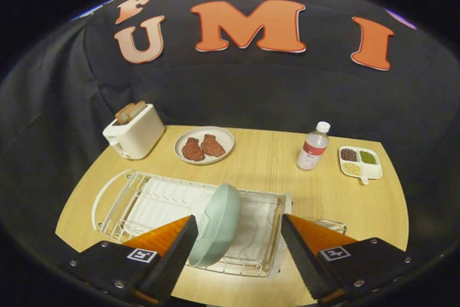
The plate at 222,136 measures 21 cm across.
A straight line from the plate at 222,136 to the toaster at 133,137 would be 32 cm long.
